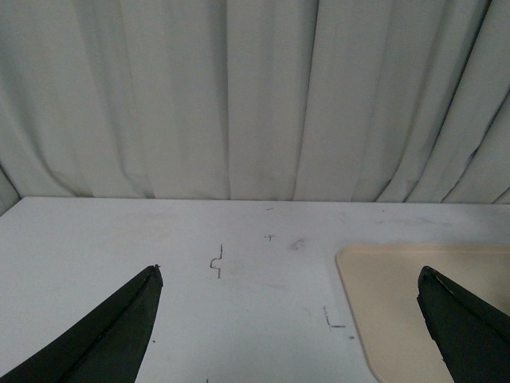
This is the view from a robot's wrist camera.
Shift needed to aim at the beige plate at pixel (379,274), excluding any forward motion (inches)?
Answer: Right 6.7 inches and down 10.0 inches.
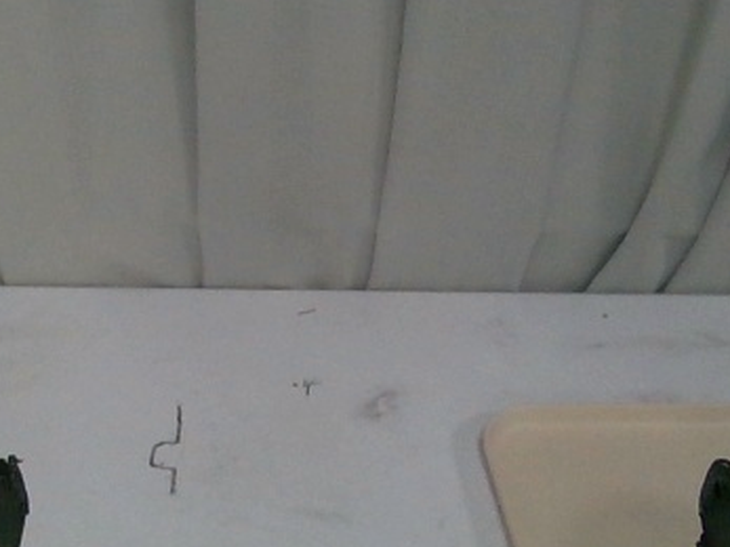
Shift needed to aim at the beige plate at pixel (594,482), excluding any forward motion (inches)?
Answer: Right 6.6 inches and down 10.0 inches.
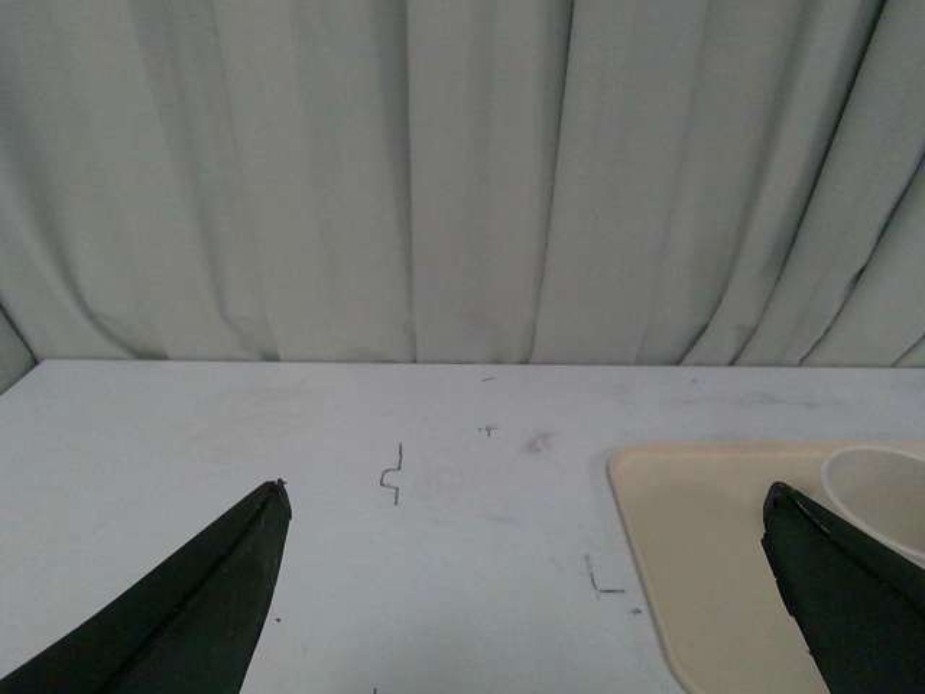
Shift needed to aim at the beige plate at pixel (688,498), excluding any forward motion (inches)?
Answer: Right 6.7 inches and down 10.0 inches.
